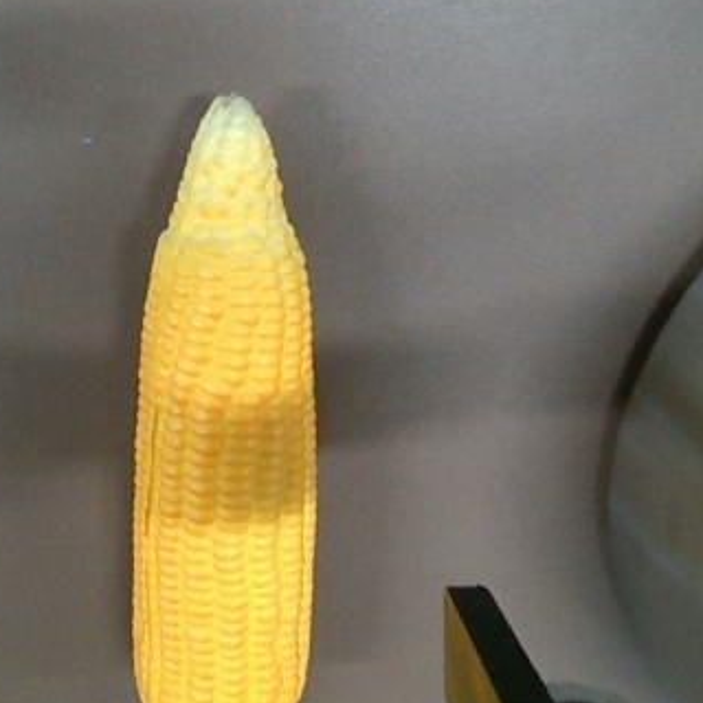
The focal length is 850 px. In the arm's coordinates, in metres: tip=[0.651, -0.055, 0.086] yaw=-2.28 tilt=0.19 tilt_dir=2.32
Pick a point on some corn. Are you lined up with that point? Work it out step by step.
Corn: at (227, 422)
Where the gripper would land: (210, 483)
Offset right in the picture ≈ 0.004 m
Offset up in the picture ≈ 0.015 m
Picture right, in the arm's axes = (cos(yaw), sin(yaw)) = (cos(-2.28), sin(-2.28)) = (-0.651, -0.759)
Picture up, in the arm's axes = (-sin(yaw), cos(yaw)) = (0.759, -0.651)
Move = offset right * picture right + offset up * picture up = 0.004 * (-0.651, -0.759) + 0.015 * (0.759, -0.651) = (0.009, -0.013) m
New position = tip + move = (0.651, -0.055) + (0.009, -0.013) = (0.660, -0.068) m
Distance to move = sqrt(0.009^2 + (-0.013)^2) = 0.016 m
Lined up (within 0.02 m)? 0.016 < 0.02, so yes
